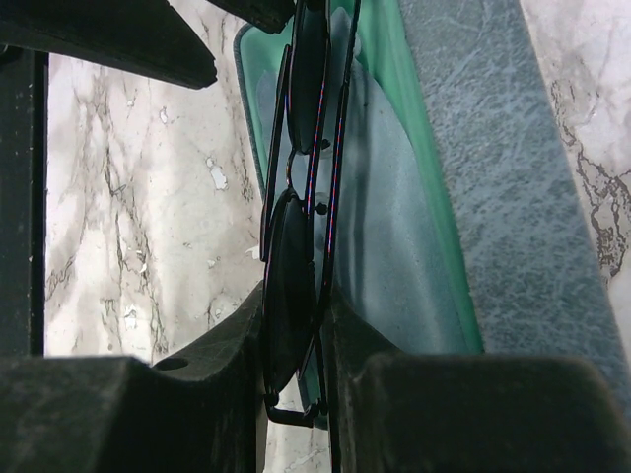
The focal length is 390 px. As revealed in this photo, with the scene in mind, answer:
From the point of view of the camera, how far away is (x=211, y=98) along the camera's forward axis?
0.624ft

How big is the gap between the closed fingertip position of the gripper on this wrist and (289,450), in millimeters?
73

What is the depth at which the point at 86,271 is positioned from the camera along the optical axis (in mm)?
235

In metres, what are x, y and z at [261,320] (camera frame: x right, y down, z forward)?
(-0.015, 0.022, 0.103)

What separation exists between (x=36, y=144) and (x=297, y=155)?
24.6 centimetres

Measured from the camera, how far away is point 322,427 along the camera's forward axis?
147 mm

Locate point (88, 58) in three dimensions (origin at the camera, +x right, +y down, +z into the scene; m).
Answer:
(-0.060, -0.047, 0.100)

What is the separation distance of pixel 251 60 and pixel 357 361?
0.436ft

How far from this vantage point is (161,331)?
0.665 feet

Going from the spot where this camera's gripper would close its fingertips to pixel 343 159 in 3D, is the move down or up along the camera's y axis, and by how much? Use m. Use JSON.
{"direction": "up", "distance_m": 0.049}

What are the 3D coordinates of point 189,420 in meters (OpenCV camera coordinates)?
(-0.017, 0.024, 0.050)

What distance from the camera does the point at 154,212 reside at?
0.681ft

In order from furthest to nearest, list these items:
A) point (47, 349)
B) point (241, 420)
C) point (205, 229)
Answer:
point (47, 349) → point (205, 229) → point (241, 420)

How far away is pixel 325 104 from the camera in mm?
126

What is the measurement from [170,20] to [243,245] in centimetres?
9.5

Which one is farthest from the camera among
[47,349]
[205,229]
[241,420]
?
[47,349]

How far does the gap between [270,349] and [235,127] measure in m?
0.117

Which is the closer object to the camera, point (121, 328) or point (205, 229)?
point (205, 229)

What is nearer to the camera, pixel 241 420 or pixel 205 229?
pixel 241 420

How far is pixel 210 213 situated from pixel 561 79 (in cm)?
15.1

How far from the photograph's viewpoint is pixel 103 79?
23.3cm

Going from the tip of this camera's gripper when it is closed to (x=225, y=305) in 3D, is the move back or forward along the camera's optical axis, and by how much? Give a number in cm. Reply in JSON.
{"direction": "forward", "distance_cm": 3.3}

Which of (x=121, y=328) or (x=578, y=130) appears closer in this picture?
(x=578, y=130)

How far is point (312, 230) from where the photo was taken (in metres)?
0.117

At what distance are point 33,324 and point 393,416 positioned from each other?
31.6 centimetres

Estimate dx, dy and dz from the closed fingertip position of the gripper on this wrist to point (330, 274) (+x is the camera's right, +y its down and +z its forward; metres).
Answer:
(0.010, -0.008, -0.028)

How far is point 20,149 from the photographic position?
278mm
